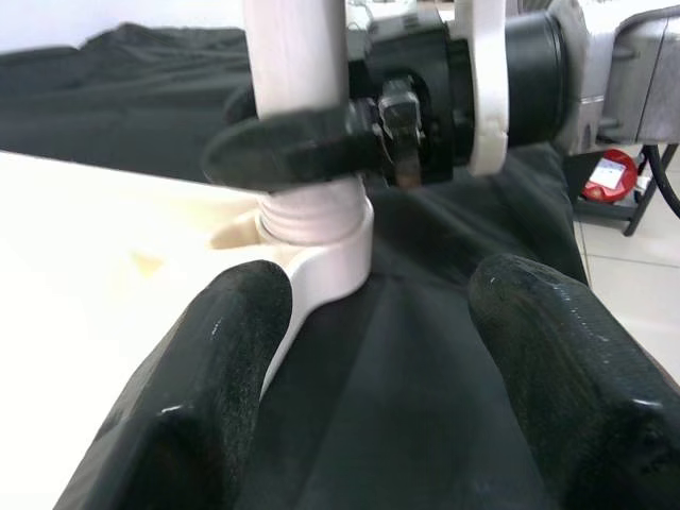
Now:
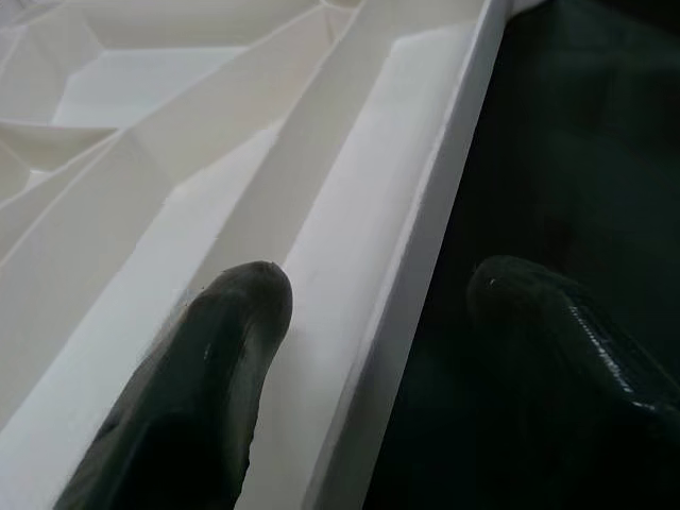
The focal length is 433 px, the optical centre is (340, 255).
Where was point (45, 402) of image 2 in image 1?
out of view
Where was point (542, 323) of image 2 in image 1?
on the gripper
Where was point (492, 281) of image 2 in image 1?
on the gripper
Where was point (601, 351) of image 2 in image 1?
on the gripper
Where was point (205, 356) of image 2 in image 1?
on the gripper
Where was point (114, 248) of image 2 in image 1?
out of view
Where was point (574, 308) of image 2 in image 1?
on the gripper
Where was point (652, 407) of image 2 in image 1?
on the gripper
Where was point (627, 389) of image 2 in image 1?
on the gripper
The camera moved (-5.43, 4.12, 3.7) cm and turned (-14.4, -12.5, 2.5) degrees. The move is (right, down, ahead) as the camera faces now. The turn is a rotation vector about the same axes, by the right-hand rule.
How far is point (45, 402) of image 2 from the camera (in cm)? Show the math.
Match in image 1: out of view, so can't triangulate
Estimated depth ≈ 14.0 cm
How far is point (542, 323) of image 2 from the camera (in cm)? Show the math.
Match in image 1: it moves with the camera, so can't triangulate
Estimated depth ≈ 7.0 cm
